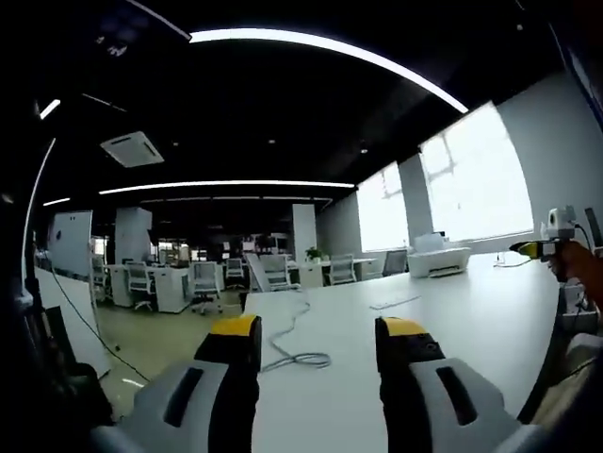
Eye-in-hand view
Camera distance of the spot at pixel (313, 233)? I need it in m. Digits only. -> 6.10
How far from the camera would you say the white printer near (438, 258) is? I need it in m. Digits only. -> 1.09
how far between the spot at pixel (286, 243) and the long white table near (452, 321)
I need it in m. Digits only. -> 5.91
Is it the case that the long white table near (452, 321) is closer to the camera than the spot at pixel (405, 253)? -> Yes
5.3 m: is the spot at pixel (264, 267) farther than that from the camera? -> No
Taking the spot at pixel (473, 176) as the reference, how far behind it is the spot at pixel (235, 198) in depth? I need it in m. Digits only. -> 2.77
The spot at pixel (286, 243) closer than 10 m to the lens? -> Yes
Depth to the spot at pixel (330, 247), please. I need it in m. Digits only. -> 6.45
